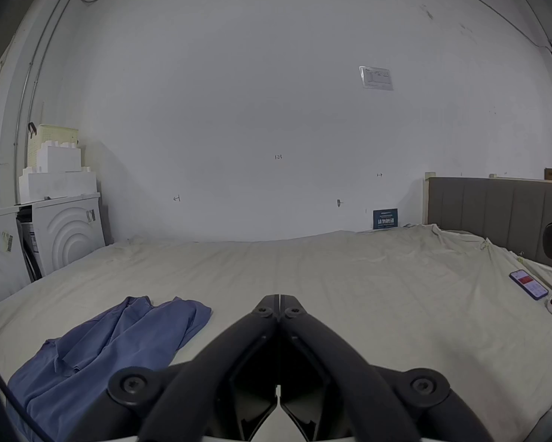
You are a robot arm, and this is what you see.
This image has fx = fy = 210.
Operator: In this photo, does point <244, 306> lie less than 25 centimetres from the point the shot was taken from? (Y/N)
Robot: N.
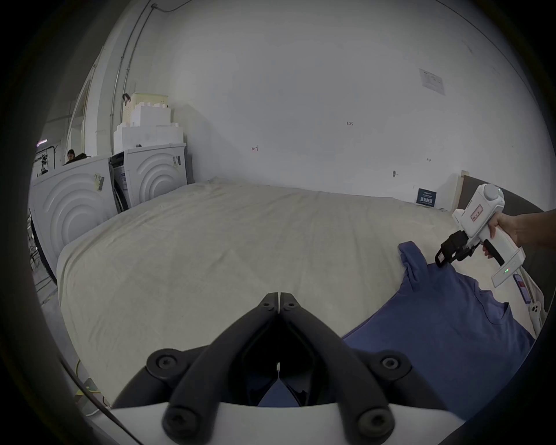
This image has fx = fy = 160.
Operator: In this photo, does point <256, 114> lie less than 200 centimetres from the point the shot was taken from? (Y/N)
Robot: Y.
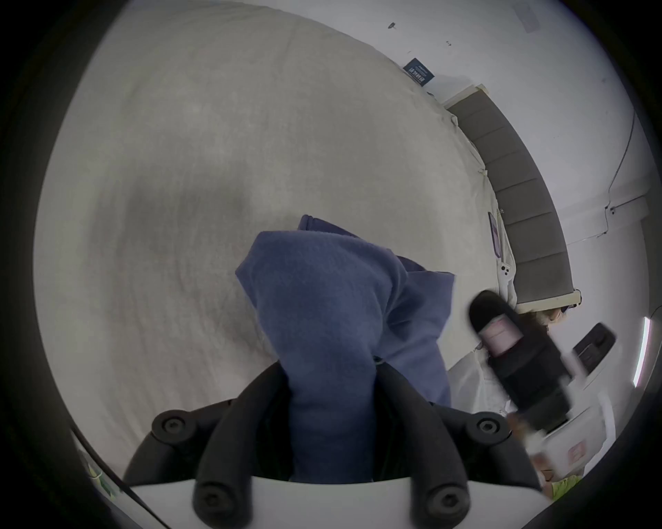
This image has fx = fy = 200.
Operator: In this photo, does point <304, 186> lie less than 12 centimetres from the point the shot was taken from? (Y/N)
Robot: N.
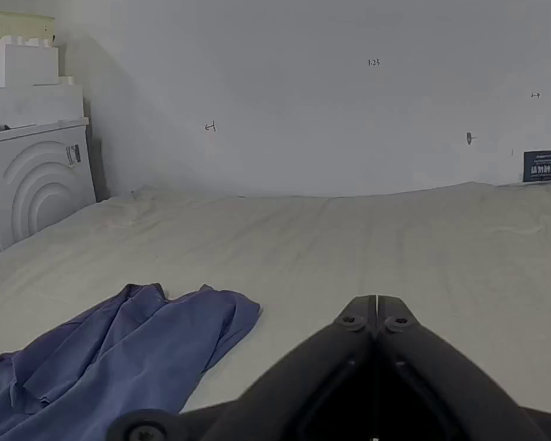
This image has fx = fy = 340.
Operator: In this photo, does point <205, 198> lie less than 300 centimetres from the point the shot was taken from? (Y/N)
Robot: Y.
